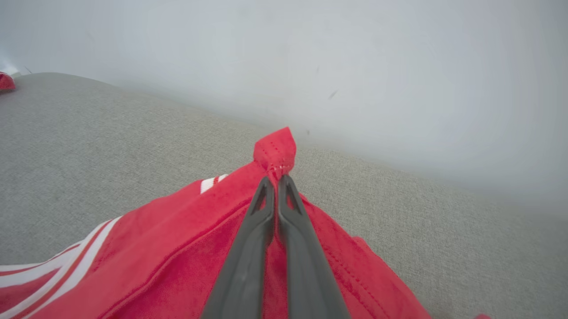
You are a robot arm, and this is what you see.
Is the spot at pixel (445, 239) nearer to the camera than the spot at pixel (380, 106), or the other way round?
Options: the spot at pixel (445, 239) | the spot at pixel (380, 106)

the spot at pixel (445, 239)

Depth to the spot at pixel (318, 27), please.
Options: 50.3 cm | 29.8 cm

29.8 cm

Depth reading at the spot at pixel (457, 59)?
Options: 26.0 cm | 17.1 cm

26.0 cm

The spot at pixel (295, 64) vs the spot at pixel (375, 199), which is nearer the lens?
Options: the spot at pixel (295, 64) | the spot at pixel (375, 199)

the spot at pixel (375, 199)

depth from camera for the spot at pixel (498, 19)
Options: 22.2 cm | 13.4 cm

22.2 cm

